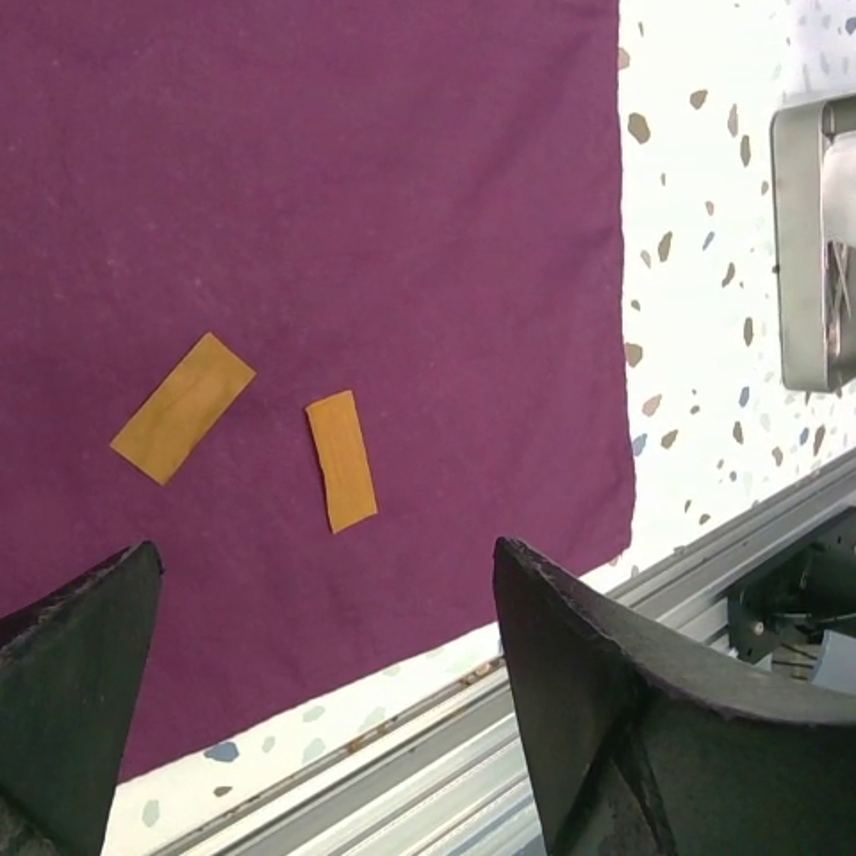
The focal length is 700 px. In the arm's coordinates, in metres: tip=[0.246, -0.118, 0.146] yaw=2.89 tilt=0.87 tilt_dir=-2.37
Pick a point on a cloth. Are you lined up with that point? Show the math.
Cloth: at (43, 191)
Spot straight below the gripper: (154, 460)
Offset right in the image ≈ -0.034 m
Offset up in the image ≈ 0.092 m
Image right, in the arm's axes = (cos(yaw), sin(yaw)) = (cos(2.89), sin(2.89)) = (-0.969, 0.249)
Image up, in the arm's axes = (-sin(yaw), cos(yaw)) = (-0.249, -0.969)
Move = offset right × image right + offset up × image up = -0.034 × (-0.969, 0.249) + 0.092 × (-0.249, -0.969) = (0.010, -0.098) m
Target = tip + move = (0.246, -0.118) + (0.010, -0.098) = (0.256, -0.216) m
Distance to move = √(0.010² + (-0.098)²) = 0.099 m
Lined up (within 0.02 m)? 0.099 ≥ 0.02, so no
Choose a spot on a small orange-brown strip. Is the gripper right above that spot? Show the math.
Small orange-brown strip: at (205, 382)
Spot straight below the gripper: (154, 460)
Offset right in the image ≈ 0.021 m
Offset up in the image ≈ 0.028 m
Image right, in the arm's axes = (cos(yaw), sin(yaw)) = (cos(2.89), sin(2.89)) = (-0.969, 0.249)
Image up, in the arm's axes = (-sin(yaw), cos(yaw)) = (-0.249, -0.969)
Move = offset right × image right + offset up × image up = 0.021 × (-0.969, 0.249) + 0.028 × (-0.249, -0.969) = (-0.027, -0.022) m
Target = tip + move = (0.246, -0.118) + (-0.027, -0.022) = (0.219, -0.140) m
Distance to move = √((-0.027)² + (-0.022)²) = 0.035 m
Lined up (within 0.02 m)? 0.035 ≥ 0.02, so no
